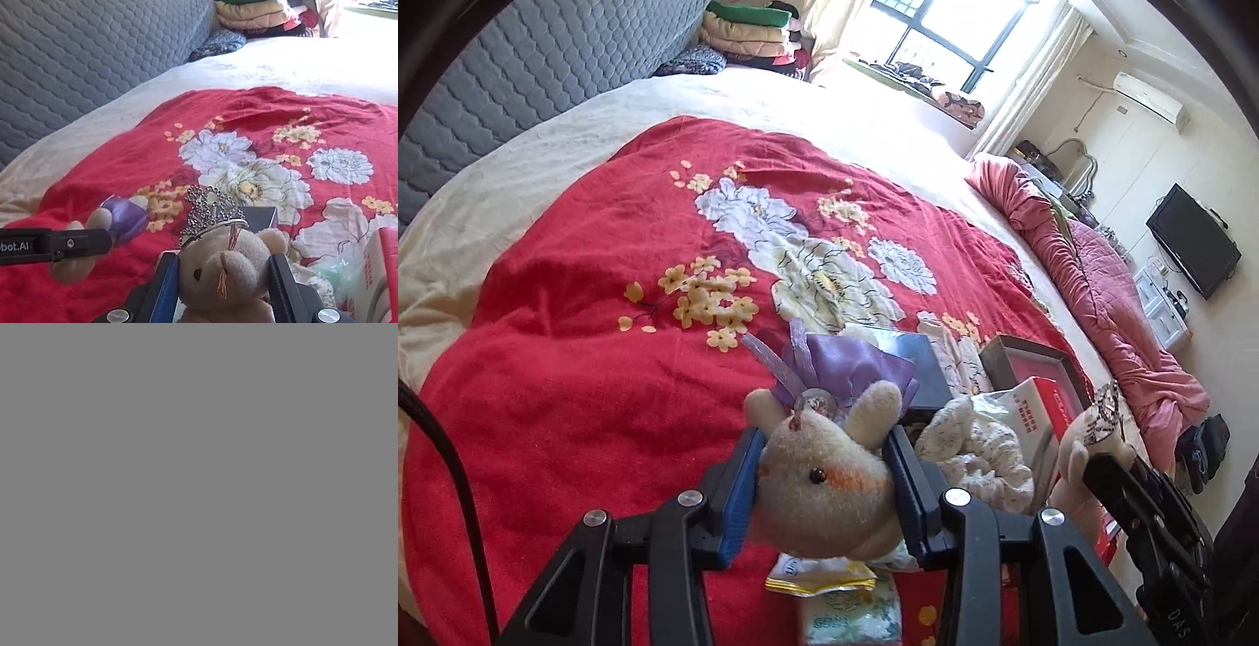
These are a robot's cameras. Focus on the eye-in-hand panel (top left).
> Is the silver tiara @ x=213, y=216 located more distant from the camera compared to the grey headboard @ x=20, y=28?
No
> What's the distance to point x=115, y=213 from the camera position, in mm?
That's 211 millimeters.
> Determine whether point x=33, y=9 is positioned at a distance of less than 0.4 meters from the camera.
No
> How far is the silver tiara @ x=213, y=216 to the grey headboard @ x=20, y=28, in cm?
I get 80.2 centimeters.
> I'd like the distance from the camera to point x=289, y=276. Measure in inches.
3.7 inches or so.
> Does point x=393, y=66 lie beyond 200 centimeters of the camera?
No
